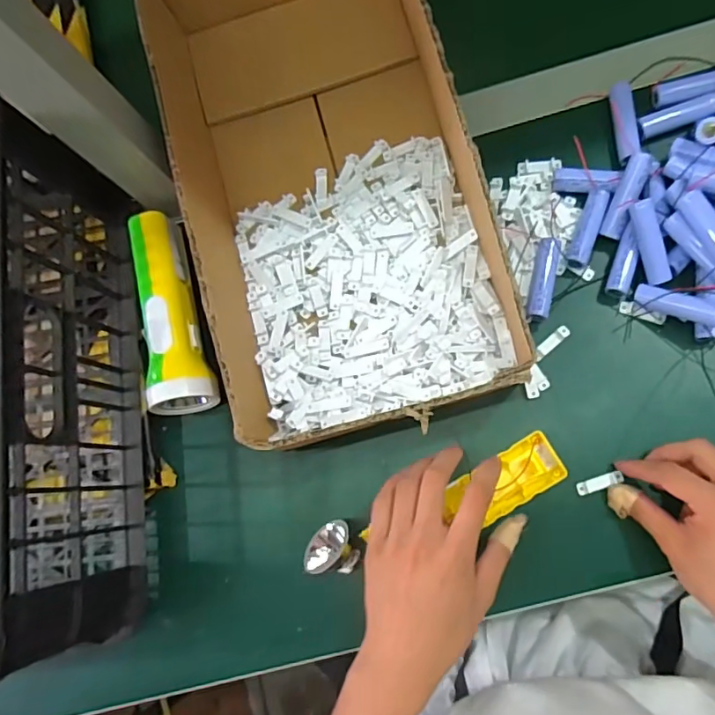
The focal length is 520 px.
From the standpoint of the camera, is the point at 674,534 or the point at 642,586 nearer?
the point at 674,534

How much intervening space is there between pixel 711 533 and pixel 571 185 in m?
0.292

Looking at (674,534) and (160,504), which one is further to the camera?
(160,504)

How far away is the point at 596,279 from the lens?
1.370 feet

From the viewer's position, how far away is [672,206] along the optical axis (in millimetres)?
390

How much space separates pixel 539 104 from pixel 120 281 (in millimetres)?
392

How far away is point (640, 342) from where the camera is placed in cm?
40.2

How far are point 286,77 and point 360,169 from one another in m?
0.117

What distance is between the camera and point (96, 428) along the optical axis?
1.576ft

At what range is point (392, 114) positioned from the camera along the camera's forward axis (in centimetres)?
49.8

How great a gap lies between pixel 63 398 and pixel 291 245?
21.0cm

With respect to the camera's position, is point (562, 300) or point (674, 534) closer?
point (674, 534)

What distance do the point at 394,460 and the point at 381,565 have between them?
0.106 meters

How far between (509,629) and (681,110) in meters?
0.496

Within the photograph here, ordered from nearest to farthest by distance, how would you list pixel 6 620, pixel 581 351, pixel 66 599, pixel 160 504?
pixel 6 620
pixel 66 599
pixel 581 351
pixel 160 504

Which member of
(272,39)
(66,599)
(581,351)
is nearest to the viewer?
(66,599)

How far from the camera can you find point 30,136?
0.415 metres

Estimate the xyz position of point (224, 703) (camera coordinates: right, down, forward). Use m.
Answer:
(-0.259, 0.699, 1.047)

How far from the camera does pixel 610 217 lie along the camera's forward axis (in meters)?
0.413

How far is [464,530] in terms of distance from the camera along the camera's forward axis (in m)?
0.319

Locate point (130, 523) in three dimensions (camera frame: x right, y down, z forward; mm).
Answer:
(-178, 137, 447)

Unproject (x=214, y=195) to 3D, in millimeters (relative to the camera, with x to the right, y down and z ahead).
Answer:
(-120, -140, 506)

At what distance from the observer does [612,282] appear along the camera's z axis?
1.335 feet
